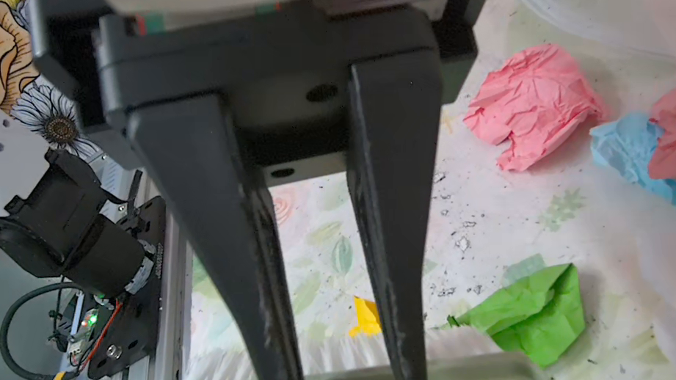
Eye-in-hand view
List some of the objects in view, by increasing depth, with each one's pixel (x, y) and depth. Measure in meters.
1. green crumpled paper: [539, 315]; 0.281 m
2. pink crumpled paper: [536, 100]; 0.354 m

